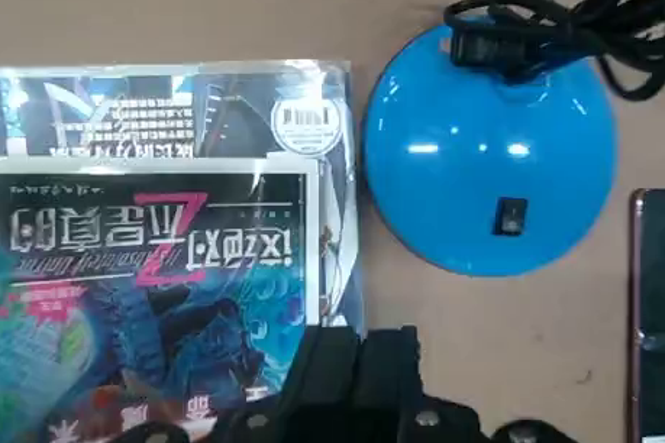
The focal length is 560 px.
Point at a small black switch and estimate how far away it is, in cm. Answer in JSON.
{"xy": [512, 209], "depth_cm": 26.7}
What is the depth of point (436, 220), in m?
0.287
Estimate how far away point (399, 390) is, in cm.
11.5
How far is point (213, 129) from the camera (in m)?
0.271
